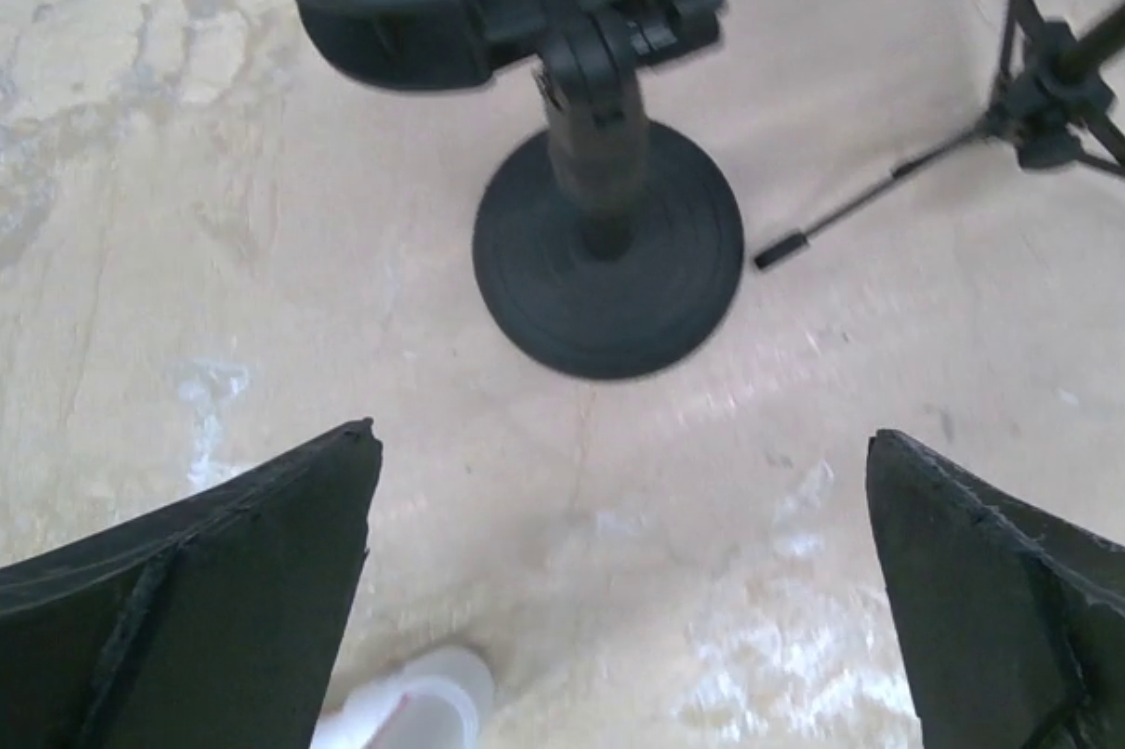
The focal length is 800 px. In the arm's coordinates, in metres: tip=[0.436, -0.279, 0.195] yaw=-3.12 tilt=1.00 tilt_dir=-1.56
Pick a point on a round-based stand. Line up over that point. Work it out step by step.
Round-based stand: pixel (607, 320)
Spot straight below the gripper: (633, 440)
Gap right in the image ≈ -0.011 m
Gap up in the image ≈ 0.047 m
Image right, in the arm's axes = (cos(yaw), sin(yaw)) = (cos(-3.12), sin(-3.12)) = (-1.000, -0.022)
Image up, in the arm's axes = (-sin(yaw), cos(yaw)) = (0.022, -1.000)
Move = gap right × image right + gap up × image up = -0.011 × (-1.000, -0.022) + 0.047 × (0.022, -1.000) = (0.012, -0.047) m
New position = tip + move = (0.436, -0.279) + (0.012, -0.047) = (0.448, -0.326) m
Length of the move = √(0.012² + (-0.047)²) = 0.049 m
Lined up before the move (within 0.02 m)? 0.049 ≥ 0.02, so no
